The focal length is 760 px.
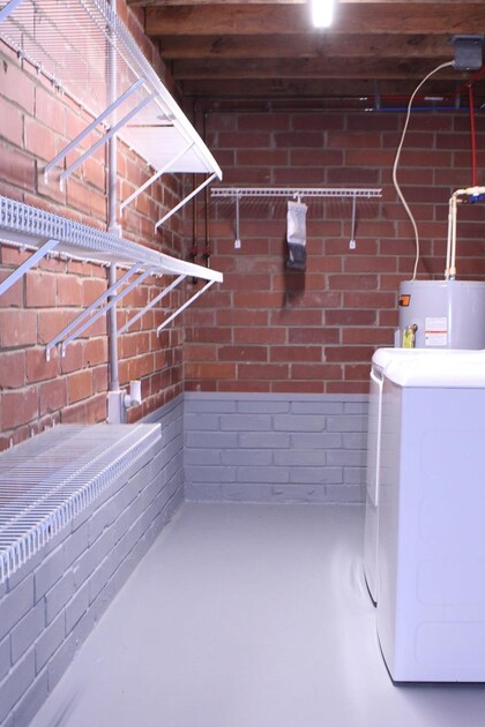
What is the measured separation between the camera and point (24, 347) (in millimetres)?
2142

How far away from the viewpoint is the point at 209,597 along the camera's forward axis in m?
2.95

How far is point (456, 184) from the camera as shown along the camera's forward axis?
444 cm

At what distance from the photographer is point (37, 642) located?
6.87ft

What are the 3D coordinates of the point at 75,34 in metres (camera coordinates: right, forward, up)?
(-0.43, 2.03, 0.85)

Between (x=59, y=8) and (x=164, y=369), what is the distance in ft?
7.85

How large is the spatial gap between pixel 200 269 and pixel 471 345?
159 centimetres

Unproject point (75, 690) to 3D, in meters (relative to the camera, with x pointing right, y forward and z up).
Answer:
(-0.48, 2.22, -0.95)

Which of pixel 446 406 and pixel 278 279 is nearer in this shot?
pixel 446 406

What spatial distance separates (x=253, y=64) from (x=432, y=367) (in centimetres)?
246

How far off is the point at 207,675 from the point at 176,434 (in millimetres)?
2116

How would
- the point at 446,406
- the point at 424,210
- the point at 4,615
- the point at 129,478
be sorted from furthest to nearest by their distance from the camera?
the point at 424,210
the point at 129,478
the point at 446,406
the point at 4,615

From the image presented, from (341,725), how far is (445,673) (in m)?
0.41

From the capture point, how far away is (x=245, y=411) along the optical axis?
4559mm

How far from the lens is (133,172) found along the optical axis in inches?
132

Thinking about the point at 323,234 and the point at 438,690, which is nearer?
the point at 438,690

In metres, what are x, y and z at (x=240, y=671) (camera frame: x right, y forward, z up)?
(-0.01, 2.34, -0.95)

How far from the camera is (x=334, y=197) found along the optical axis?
4508 millimetres

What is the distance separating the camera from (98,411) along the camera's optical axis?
9.40 feet

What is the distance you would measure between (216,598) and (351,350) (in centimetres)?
204

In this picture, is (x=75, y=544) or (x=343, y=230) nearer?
(x=75, y=544)

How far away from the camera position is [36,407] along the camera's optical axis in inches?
87.8

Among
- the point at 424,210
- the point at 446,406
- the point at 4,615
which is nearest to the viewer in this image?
the point at 4,615
